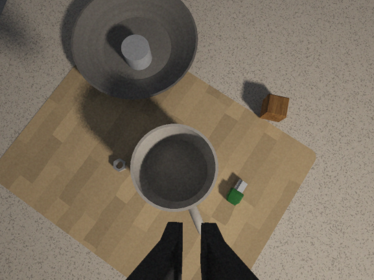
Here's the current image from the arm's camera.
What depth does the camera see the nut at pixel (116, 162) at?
approximately 31.4cm
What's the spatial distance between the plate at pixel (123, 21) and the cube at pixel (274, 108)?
approximately 25.7cm
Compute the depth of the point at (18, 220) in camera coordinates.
approximately 30.5cm
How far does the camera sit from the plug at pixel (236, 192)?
approximately 30.3cm
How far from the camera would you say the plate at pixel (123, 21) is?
approximately 35.3cm
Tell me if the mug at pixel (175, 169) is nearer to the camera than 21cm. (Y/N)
N
